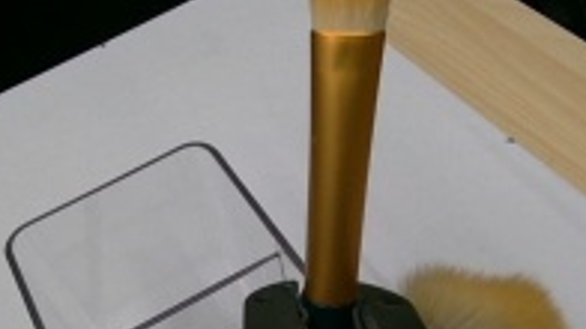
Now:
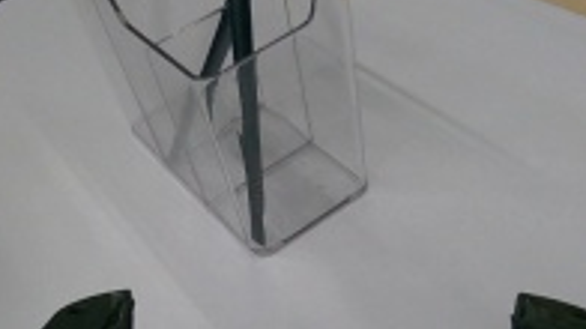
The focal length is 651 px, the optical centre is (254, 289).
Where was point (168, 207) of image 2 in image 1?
out of view
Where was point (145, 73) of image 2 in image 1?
out of view
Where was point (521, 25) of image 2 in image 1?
out of view
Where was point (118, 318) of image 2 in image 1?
on the gripper
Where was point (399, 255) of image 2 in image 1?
out of view
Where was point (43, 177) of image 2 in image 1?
out of view
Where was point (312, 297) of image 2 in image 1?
out of view
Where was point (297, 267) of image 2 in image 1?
out of view
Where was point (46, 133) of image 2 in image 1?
out of view
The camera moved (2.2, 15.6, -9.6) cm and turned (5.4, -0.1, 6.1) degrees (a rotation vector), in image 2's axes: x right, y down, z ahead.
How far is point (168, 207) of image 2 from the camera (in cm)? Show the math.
Same point in image 1: out of view, so can't triangulate
Depth ~ 29.6 cm
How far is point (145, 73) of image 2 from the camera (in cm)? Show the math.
Same point in image 1: out of view, so can't triangulate
Depth ~ 24.4 cm
